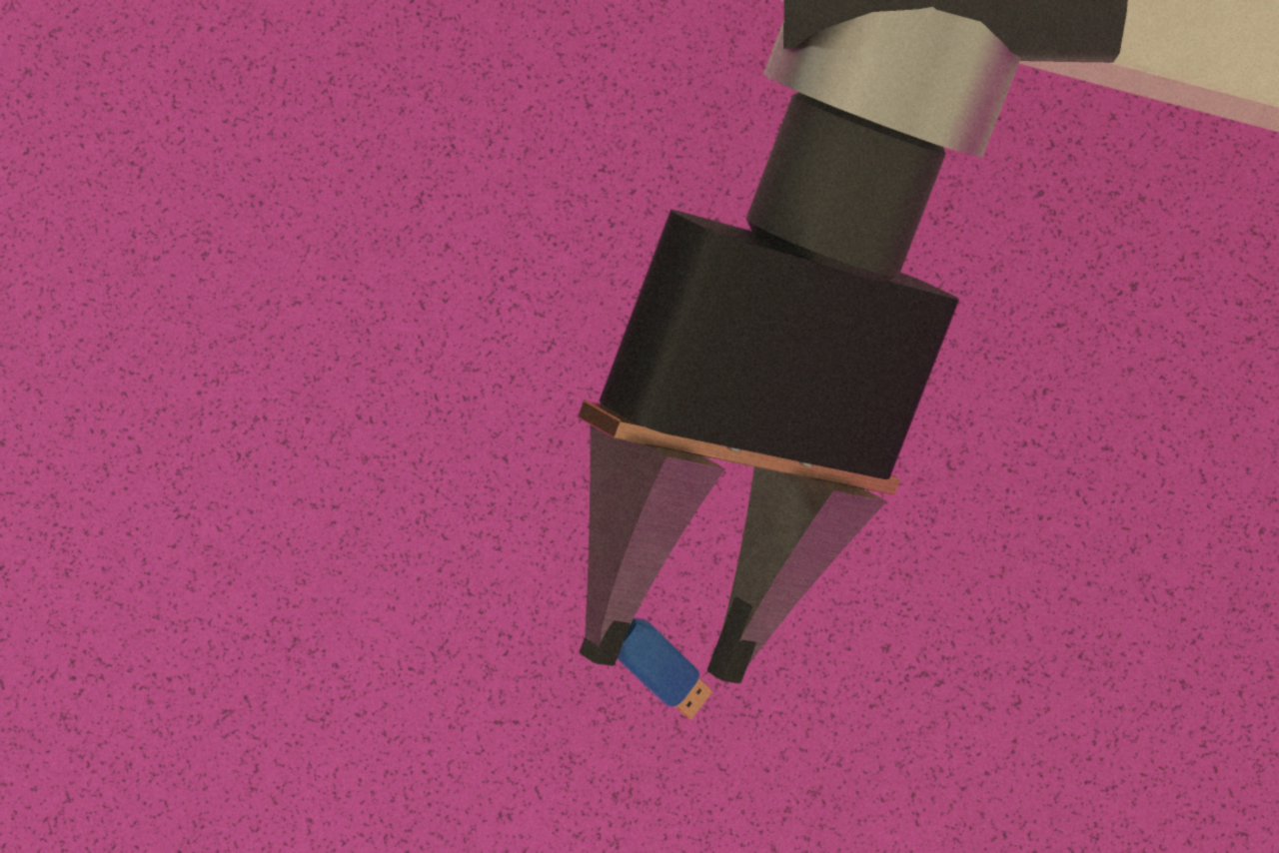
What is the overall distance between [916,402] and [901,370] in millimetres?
16

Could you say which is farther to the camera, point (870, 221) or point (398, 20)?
point (398, 20)

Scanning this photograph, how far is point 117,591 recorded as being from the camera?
2.16 m

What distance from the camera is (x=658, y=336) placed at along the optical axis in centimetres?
106.2

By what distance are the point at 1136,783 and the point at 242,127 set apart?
0.70 metres

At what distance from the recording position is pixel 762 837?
2107 millimetres

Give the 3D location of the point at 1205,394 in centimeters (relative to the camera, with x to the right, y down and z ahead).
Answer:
(35.3, -2.0, 216.6)

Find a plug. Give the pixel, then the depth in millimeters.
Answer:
(662,668), 1117 millimeters

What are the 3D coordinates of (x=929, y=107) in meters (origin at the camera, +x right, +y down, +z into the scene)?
(0.089, -0.098, 1.061)

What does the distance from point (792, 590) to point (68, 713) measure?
42.78 inches

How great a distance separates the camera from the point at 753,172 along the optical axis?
2.21m

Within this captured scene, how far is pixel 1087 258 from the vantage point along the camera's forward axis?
2.19 meters

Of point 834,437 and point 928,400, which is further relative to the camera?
point 928,400

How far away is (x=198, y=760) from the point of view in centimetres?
213.1

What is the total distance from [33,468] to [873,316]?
116.8cm

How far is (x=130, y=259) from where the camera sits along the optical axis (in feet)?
7.26

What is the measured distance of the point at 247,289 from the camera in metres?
2.21

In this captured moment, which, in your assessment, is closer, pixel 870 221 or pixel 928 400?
pixel 870 221
